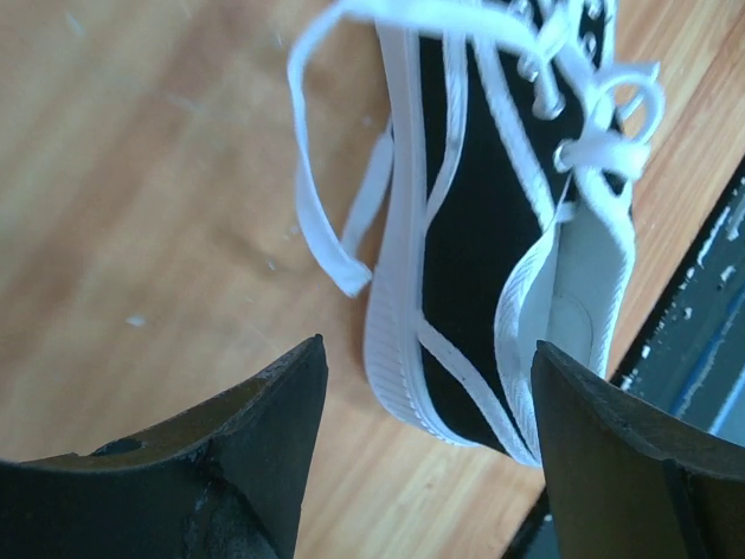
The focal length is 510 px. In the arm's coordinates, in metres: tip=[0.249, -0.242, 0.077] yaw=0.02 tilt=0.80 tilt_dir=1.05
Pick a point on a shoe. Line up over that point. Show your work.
Shoe: pixel (509, 165)
Where the gripper would land: (350, 297)
Gap right in the picture ≈ 0.030 m
Gap up in the picture ≈ 0.052 m
Picture right, in the arm's axes = (cos(yaw), sin(yaw)) = (cos(0.02), sin(0.02)) = (1.000, 0.020)
Picture up, in the arm's axes = (-sin(yaw), cos(yaw)) = (-0.020, 1.000)
Move = gap right · picture right + gap up · picture up = 0.030 · (1.000, 0.020) + 0.052 · (-0.020, 1.000) = (0.029, 0.053) m
Goal = tip + move = (0.249, -0.242) + (0.029, 0.053) = (0.278, -0.189) m
Distance to move = √(0.029² + 0.053²) = 0.060 m
Already lined up (within 0.02 m)? 0.060 ≥ 0.02, so no
